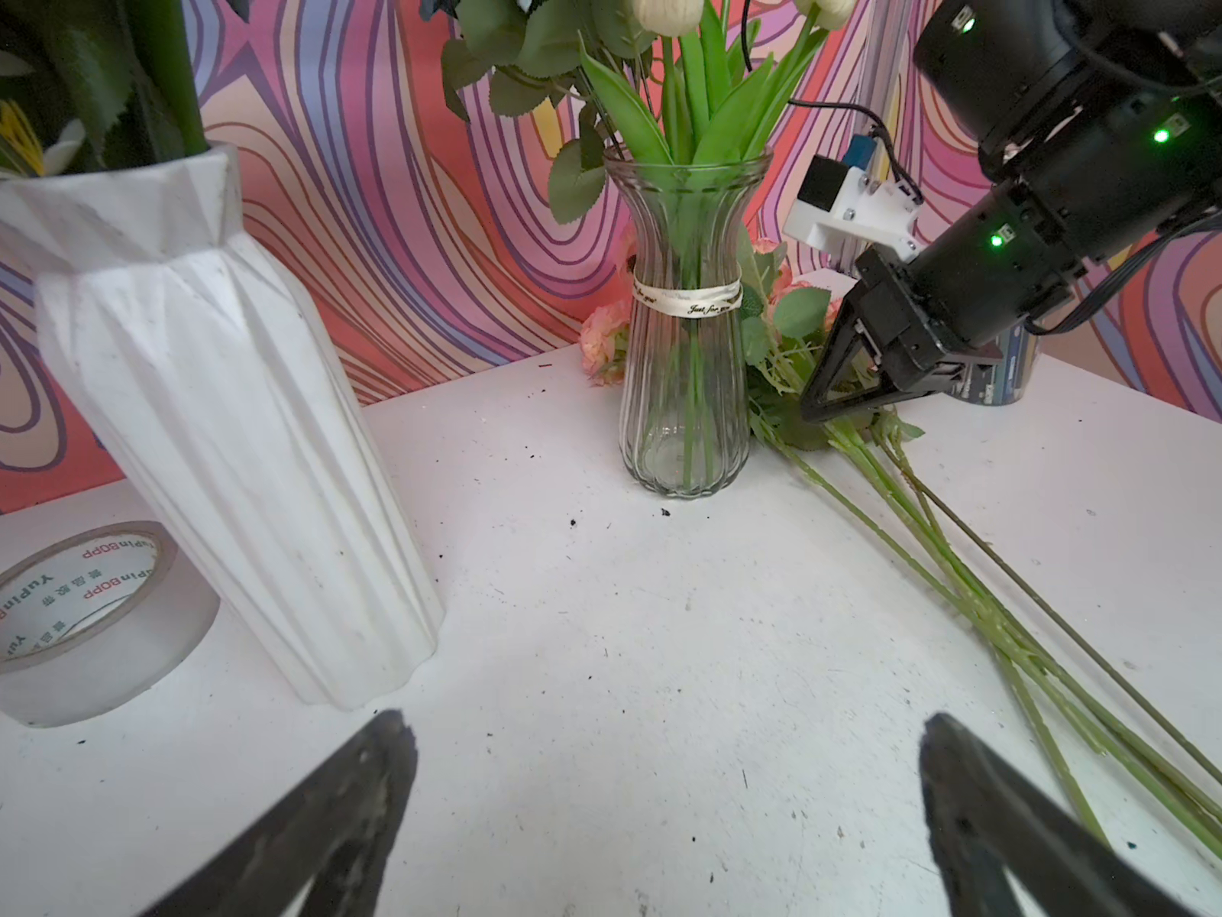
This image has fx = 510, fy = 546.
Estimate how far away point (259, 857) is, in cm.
6.6
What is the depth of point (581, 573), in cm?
34.0
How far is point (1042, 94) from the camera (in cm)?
21.2
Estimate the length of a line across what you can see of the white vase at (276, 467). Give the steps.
Physical size ~ 22.9 cm
Edges: (86, 174), (410, 673)
Size in pixels = sqrt((410 - 86)**2 + (673 - 174)**2) = 595 px
